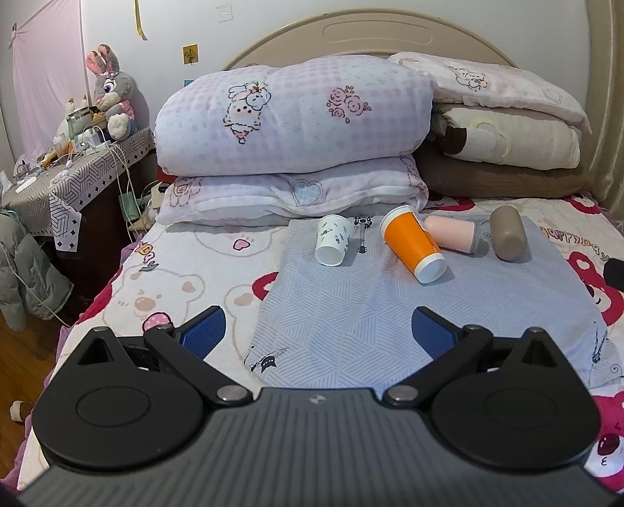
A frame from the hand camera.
brown cup position in the image:
[507, 233]
pixel of the pink cup:
[452, 234]
distance camera to the spot at pixel [256, 132] (mm):
545
measured depth of the spot at pixel [301, 436] (mm):
47
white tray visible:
No
the pale blue cloth at [351, 312] depth estimate (mm):
441
